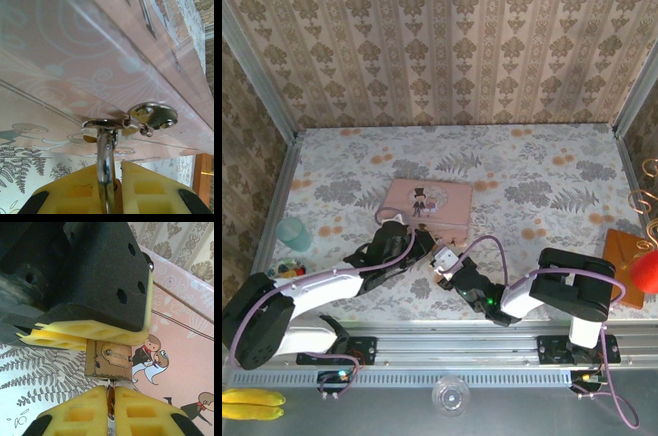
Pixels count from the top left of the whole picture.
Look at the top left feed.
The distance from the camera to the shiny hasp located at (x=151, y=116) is 6.5 cm.
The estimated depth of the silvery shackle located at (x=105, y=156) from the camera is 6.3 cm.
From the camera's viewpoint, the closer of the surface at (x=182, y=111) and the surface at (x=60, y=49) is the surface at (x=60, y=49).
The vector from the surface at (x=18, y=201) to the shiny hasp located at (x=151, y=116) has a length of 13.5 cm.
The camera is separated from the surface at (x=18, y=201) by 13.9 cm.
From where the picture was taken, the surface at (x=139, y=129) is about 7.4 cm away.
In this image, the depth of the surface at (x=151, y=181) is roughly 7.1 cm.
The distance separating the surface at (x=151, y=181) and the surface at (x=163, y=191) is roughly 0.7 cm.
